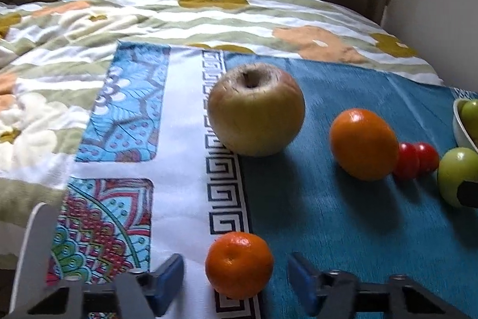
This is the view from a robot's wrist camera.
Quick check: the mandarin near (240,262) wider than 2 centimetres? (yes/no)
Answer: Yes
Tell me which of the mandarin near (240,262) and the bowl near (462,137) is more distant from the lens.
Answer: The bowl
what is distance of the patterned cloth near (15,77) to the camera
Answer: 58.8 centimetres
